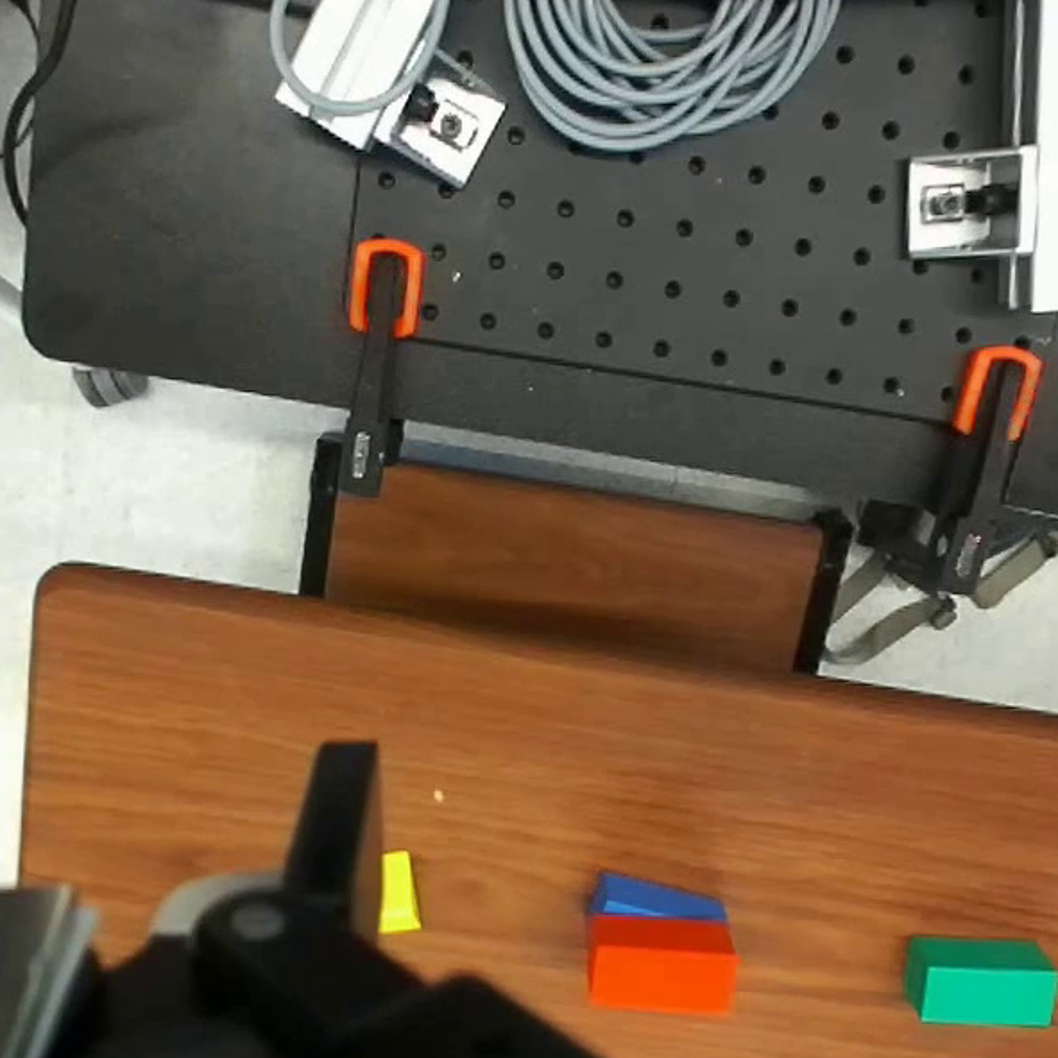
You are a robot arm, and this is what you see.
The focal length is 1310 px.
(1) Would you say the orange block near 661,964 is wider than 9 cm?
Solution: No
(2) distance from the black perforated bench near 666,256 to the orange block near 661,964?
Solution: 30.8 cm
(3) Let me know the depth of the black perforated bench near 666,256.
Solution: Looks like 55.6 cm.
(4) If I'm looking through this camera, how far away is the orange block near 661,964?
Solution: Maybe 58.5 cm.
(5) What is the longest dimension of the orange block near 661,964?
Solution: About 6.5 cm.
